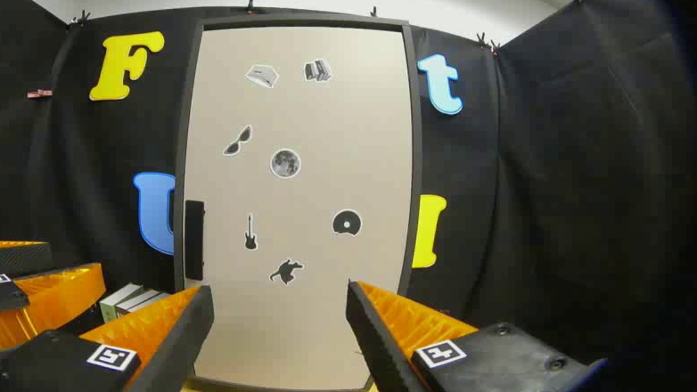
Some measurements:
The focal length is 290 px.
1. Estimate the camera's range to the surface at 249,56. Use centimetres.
Roughly 40 centimetres from the viewpoint.
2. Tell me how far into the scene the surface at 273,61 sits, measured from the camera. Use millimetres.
Maybe 406 millimetres.
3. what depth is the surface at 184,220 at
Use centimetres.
Somewhere near 40 centimetres.
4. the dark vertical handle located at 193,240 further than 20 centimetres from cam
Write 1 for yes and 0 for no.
1
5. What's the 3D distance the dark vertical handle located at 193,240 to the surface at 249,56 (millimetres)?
Around 357 millimetres, point to point.
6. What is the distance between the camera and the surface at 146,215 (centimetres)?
Looks like 76 centimetres.
